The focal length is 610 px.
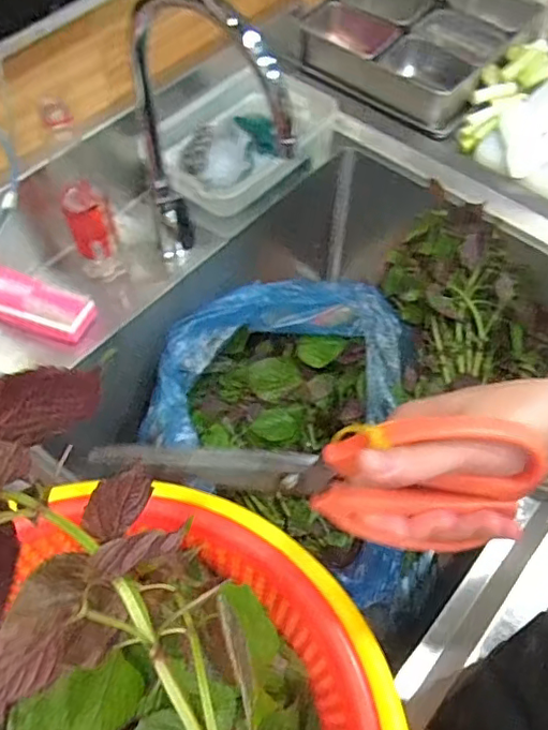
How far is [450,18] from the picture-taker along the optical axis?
3.540ft

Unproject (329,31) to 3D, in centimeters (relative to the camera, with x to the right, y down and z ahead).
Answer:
(9.6, -52.9, 109.9)

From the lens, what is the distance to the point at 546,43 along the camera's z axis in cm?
109.5

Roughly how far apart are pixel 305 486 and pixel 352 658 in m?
0.180

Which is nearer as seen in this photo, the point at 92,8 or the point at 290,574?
the point at 290,574

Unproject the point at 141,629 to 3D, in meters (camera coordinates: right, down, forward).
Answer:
(-0.053, 0.106, 0.232)

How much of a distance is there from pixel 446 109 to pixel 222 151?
361mm

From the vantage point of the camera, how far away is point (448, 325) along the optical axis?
92.4 cm

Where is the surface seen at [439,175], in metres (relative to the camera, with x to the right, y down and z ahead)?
(0.245, -0.269, 0.940)

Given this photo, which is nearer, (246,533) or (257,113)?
(246,533)

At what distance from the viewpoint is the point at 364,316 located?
0.914 meters

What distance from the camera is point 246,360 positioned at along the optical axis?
0.978m

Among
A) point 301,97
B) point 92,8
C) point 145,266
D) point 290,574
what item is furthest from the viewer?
point 301,97

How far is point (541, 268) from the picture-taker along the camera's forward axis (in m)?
0.886

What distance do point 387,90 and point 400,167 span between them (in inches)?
4.79

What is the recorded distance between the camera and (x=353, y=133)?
0.992m

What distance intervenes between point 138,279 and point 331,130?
1.231 ft

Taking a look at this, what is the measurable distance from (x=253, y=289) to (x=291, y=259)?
0.332m

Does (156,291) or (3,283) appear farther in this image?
(156,291)

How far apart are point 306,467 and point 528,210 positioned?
0.751 m

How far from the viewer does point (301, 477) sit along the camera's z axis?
0.291 meters

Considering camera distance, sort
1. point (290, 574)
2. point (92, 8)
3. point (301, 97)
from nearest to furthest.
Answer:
1. point (290, 574)
2. point (92, 8)
3. point (301, 97)

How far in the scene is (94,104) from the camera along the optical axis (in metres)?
0.847
